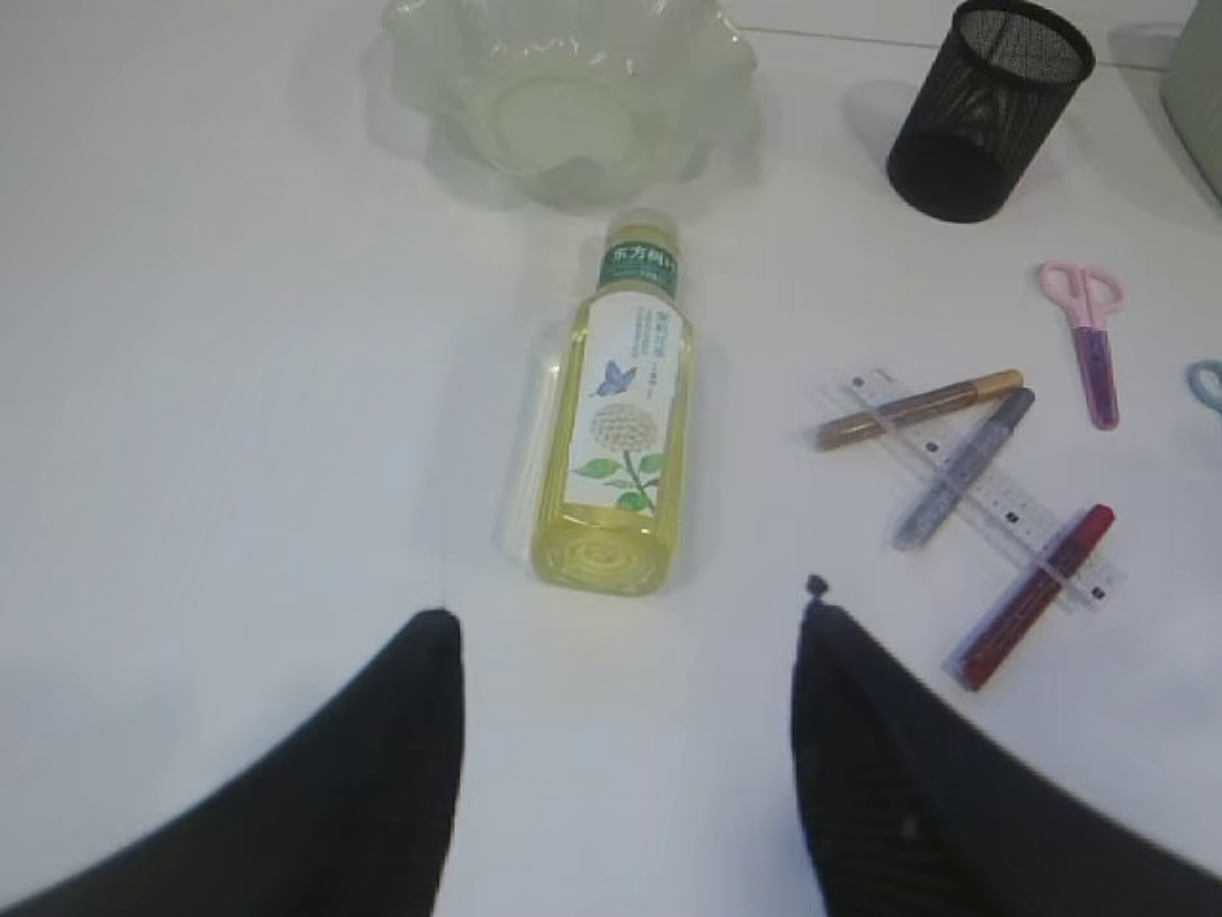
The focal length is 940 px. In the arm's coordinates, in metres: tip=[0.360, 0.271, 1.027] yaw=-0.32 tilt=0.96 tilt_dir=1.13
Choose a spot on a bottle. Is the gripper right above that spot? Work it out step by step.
Bottle: at (613, 486)
Where the gripper would land: (490, 915)
Error right in the picture ~ 0.033 m
Error up in the picture ~ 0.147 m
Picture right, in the arm's axes = (cos(yaw), sin(yaw)) = (cos(-0.32), sin(-0.32)) = (0.949, -0.315)
Picture up, in the arm's axes = (-sin(yaw), cos(yaw)) = (0.315, 0.949)
Move = error right * picture right + error up * picture up = 0.033 * (0.949, -0.315) + 0.147 * (0.315, 0.949) = (0.078, 0.129) m
New position = tip + move = (0.360, 0.271) + (0.078, 0.129) = (0.438, 0.400) m
Length of the move = sqrt(0.078**2 + 0.129**2) = 0.151 m
Lined up (within 0.02 m)? 0.151 >= 0.02, so no
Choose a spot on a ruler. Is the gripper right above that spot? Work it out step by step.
Ruler: at (1012, 520)
Where the gripper would land: (490, 915)
Error right in the picture ~ 0.239 m
Error up in the picture ~ 0.178 m
Picture right, in the arm's axes = (cos(yaw), sin(yaw)) = (cos(-0.32), sin(-0.32)) = (0.949, -0.315)
Picture up, in the arm's axes = (-sin(yaw), cos(yaw)) = (0.315, 0.949)
Move = error right * picture right + error up * picture up = 0.239 * (0.949, -0.315) + 0.178 * (0.315, 0.949) = (0.283, 0.094) m
New position = tip + move = (0.360, 0.271) + (0.283, 0.094) = (0.643, 0.365) m
Length of the move = sqrt(0.283**2 + 0.094**2) = 0.298 m
Lined up (within 0.02 m)? 0.298 >= 0.02, so no
